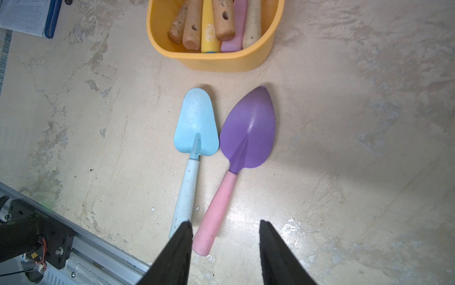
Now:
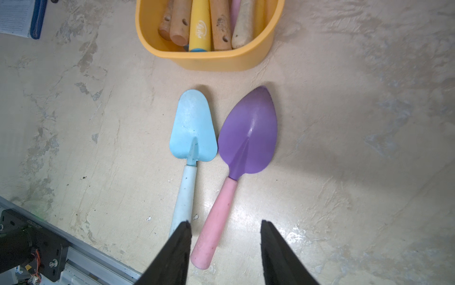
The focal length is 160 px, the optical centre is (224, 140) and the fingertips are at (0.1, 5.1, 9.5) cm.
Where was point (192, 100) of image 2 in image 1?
[197, 98]
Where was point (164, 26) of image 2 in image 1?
[171, 30]
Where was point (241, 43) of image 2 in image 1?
[244, 46]
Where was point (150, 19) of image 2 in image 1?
[160, 23]
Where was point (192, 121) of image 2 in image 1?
[196, 118]
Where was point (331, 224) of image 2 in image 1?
[324, 216]
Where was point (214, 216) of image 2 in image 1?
[214, 207]
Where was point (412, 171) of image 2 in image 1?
[399, 167]
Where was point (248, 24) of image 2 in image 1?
[251, 29]
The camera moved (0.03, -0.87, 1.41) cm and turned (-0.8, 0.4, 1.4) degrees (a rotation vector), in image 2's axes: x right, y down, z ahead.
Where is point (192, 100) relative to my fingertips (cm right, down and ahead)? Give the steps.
Same point in image 1: (197, 98)
Lens distortion: small
With the camera's turn undone = (197, 98) rotated by (0.8, -0.4, -1.4) degrees = (195, 96)
Disparity in y = 96 - 100 = -4 px, too small to triangulate
Estimated depth: about 22.1 cm
Right of the camera: about -4.4 cm
Down from the camera: about -5.2 cm
Offset = (right, down, depth) - fingertips = (-4.4, -5.2, 22.1) - (0.1, 5.1, 9.5) = (-4.5, -10.3, 12.6) cm
If I closed now, would that point be between the fingertips? no
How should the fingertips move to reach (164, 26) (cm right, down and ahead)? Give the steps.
Same point in image 1: (171, 30)
Lens distortion: small
With the camera's turn undone = (171, 30) rotated by (0.8, -0.4, -1.4) degrees = (166, 28)
Disparity in x = 166 - 164 = 2 px, too small to triangulate
Estimated depth: about 20.2 cm
Right of the camera: about -7.6 cm
Down from the camera: about -13.5 cm
Offset = (right, down, depth) - fingertips = (-7.6, -13.5, 20.2) - (0.1, 5.1, 9.5) = (-7.7, -18.6, 10.7) cm
If I closed now, would that point be between the fingertips? no
